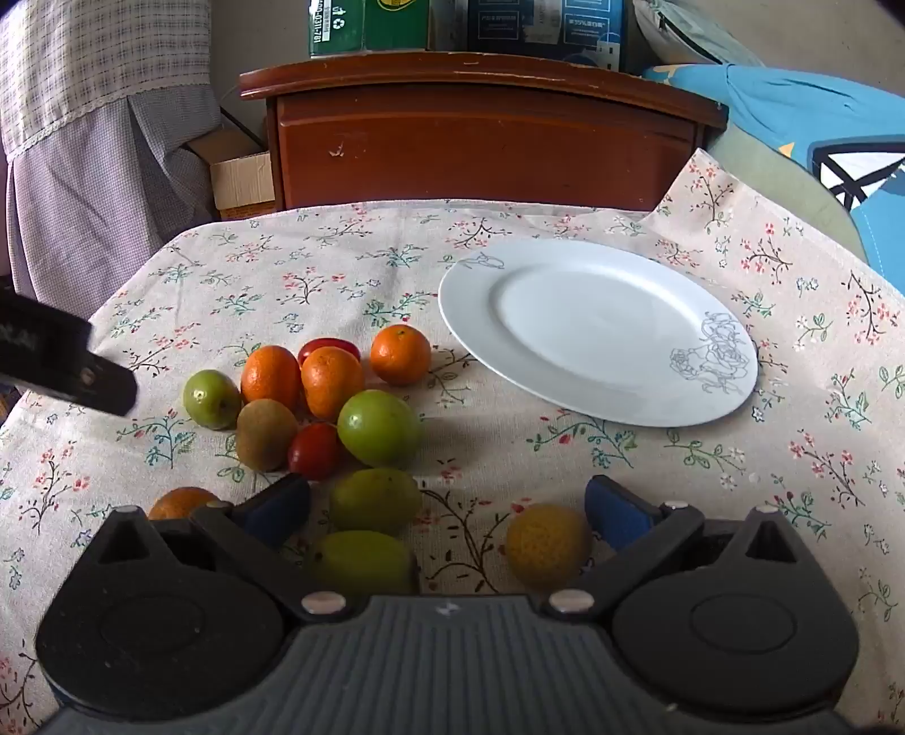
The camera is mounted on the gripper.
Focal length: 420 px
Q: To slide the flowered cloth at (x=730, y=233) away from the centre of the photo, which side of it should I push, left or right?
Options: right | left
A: left
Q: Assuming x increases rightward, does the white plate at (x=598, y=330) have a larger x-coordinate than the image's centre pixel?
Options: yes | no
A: yes
